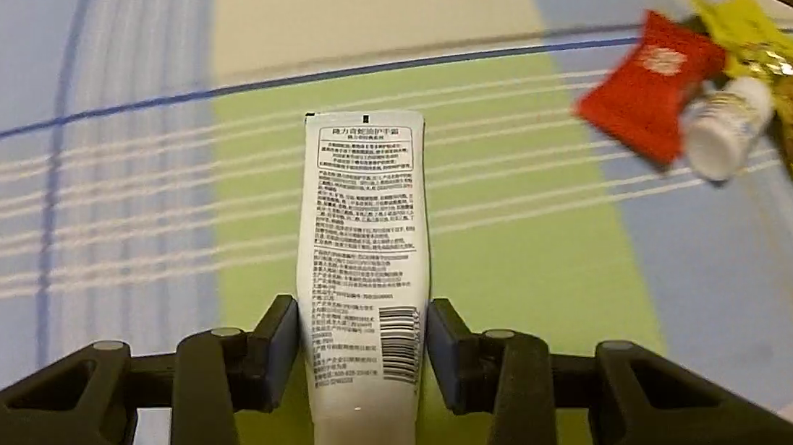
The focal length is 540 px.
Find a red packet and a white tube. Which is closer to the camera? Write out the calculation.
Red packet: pixel (640, 97), depth ≈ 18.9 cm
White tube: pixel (363, 251), depth ≈ 16.8 cm
Compare the depths: 16.8 < 18.9
Closer to the camera: white tube
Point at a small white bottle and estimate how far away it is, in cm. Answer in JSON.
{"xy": [733, 117], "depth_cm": 17.6}
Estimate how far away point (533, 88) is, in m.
0.213
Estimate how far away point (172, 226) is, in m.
0.189
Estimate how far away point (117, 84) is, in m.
0.218
